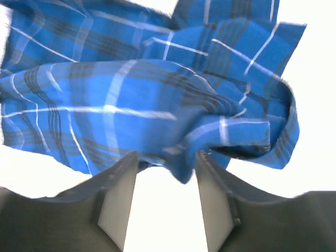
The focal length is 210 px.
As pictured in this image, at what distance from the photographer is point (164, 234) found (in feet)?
1.382

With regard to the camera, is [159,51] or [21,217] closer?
[21,217]

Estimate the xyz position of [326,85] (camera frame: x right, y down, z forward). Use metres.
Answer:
(0.245, -0.066, 0.314)

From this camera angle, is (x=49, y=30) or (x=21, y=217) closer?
(x=21, y=217)

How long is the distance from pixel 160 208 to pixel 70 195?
0.375m

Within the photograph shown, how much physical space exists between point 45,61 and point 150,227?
1.346 ft

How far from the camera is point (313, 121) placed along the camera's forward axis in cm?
32.4

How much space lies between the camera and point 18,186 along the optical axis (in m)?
0.527

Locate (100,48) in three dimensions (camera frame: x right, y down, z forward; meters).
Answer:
(-0.130, -0.154, 0.394)

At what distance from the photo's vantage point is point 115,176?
9.4cm

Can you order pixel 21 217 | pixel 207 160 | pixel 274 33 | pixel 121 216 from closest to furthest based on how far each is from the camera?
pixel 21 217, pixel 121 216, pixel 207 160, pixel 274 33

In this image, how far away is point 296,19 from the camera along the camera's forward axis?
1.021 ft

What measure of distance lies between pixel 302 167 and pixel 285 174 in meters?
0.029

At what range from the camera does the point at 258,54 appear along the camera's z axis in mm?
296

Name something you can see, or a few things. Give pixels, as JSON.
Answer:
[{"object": "plaid cloth", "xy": [131, 100]}]

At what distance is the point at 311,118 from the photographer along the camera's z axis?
324 mm

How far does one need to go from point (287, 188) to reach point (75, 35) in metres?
0.492

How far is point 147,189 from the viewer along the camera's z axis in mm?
422
